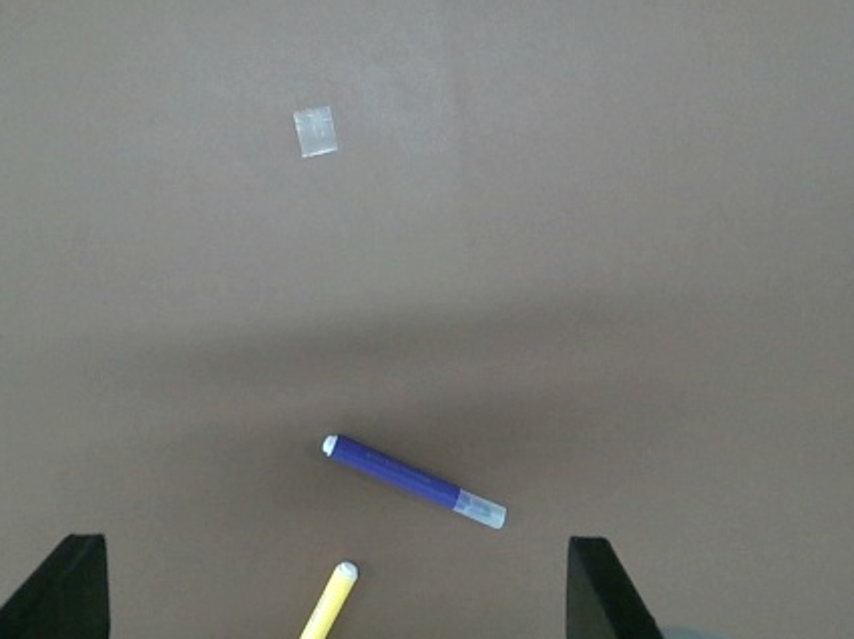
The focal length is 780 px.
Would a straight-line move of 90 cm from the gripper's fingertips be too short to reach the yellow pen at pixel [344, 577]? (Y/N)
N.
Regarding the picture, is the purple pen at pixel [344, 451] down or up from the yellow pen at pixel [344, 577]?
Up.
